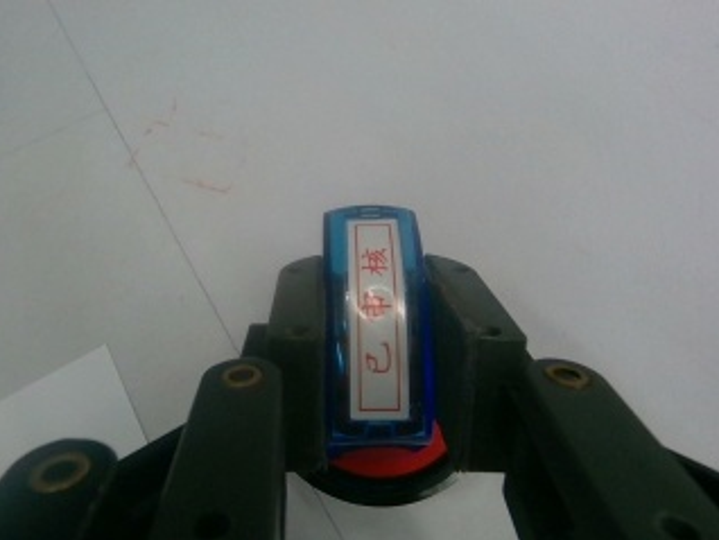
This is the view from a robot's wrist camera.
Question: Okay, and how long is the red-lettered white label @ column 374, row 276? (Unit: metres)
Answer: ~0.037m

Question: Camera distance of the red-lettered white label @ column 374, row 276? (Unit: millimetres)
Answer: ~92mm

